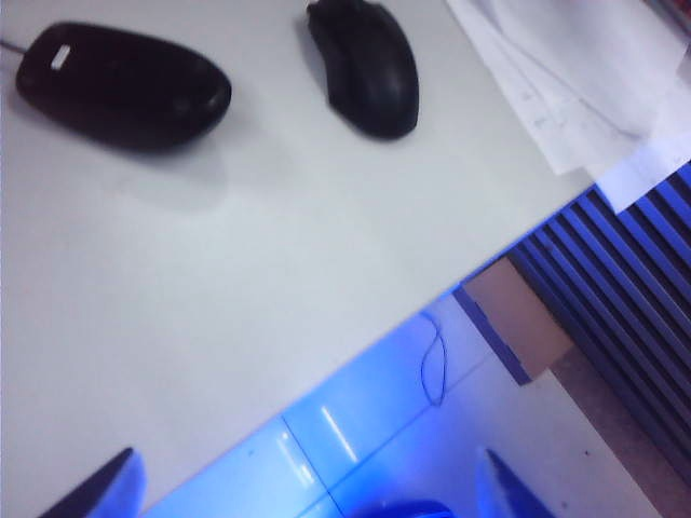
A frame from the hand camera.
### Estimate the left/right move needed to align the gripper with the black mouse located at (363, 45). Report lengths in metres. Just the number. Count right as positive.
0.012

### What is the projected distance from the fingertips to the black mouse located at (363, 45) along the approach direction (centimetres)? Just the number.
28.3

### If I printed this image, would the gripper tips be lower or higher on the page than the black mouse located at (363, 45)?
lower

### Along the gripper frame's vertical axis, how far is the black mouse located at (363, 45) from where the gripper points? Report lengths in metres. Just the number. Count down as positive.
-0.046

